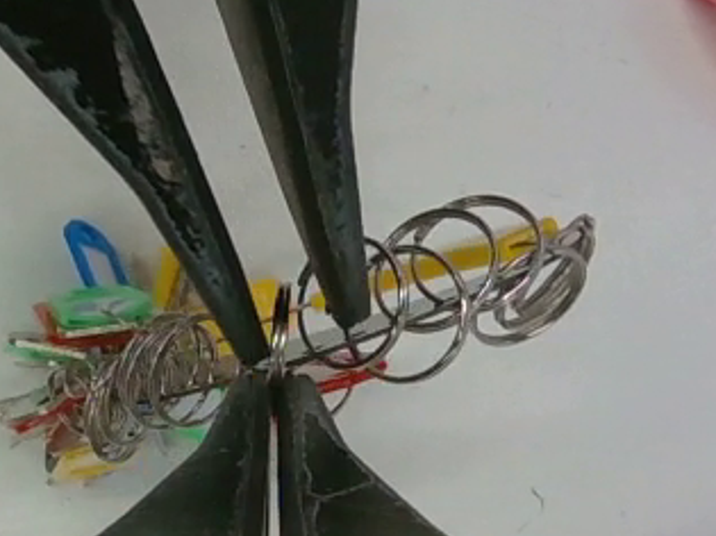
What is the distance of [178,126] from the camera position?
10.7cm

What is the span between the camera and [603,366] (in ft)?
1.216

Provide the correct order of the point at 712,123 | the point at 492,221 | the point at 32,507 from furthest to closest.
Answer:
1. the point at 712,123
2. the point at 492,221
3. the point at 32,507

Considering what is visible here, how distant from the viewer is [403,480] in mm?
328

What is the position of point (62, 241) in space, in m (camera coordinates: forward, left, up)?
(0.288, 0.098, 0.009)

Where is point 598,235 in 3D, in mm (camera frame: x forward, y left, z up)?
(378, -99, 13)

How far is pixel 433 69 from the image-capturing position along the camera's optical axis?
355mm

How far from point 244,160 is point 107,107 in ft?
0.720

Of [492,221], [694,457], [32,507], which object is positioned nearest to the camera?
[32,507]

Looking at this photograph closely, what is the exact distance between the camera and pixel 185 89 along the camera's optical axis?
0.312 m

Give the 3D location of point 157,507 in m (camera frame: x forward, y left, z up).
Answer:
(0.088, 0.020, -0.024)

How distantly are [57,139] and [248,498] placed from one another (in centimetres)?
22.9

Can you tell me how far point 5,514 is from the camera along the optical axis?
27.1 cm

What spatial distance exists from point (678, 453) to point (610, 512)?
0.139ft

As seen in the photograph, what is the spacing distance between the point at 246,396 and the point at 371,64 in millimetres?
236

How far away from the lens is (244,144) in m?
0.319

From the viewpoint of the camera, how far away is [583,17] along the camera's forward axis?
0.388 metres

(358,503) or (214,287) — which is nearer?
(358,503)

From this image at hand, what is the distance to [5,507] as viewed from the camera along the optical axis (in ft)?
0.889

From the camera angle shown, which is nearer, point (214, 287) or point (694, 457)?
point (214, 287)

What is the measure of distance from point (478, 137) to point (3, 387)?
20.3cm

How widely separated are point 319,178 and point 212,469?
0.132 ft
